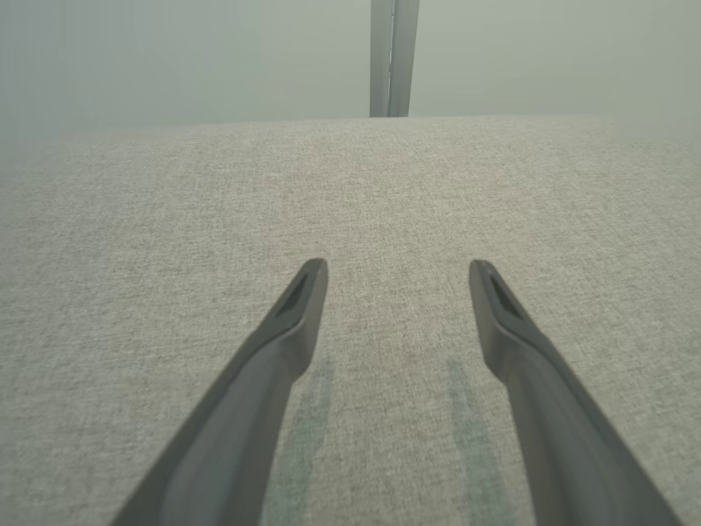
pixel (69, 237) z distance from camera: 18.6 cm
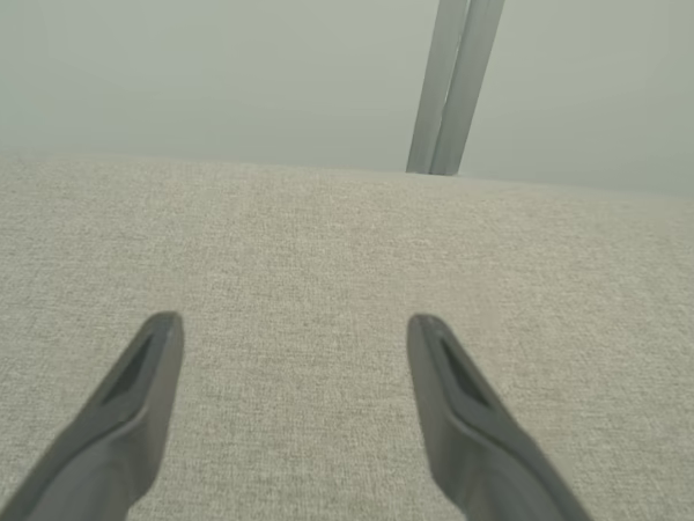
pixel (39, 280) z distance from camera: 26.7 cm
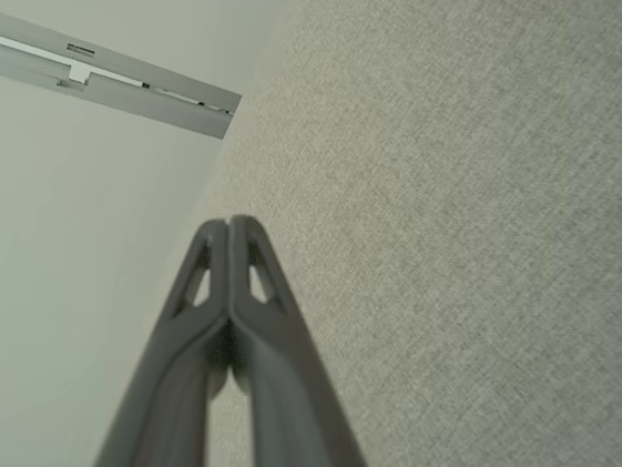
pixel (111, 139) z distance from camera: 71.8 cm
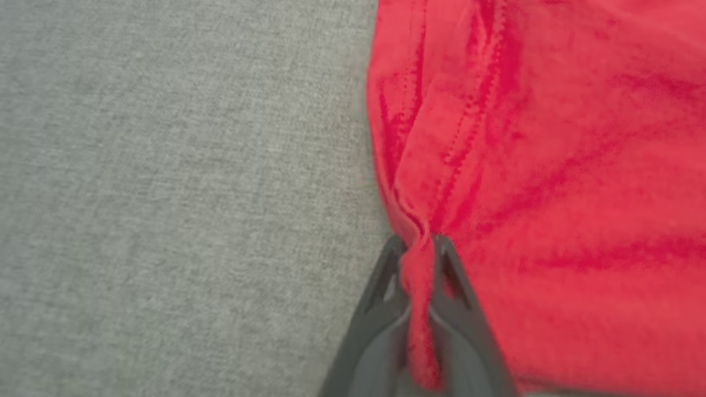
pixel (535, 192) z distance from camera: 10.8 cm
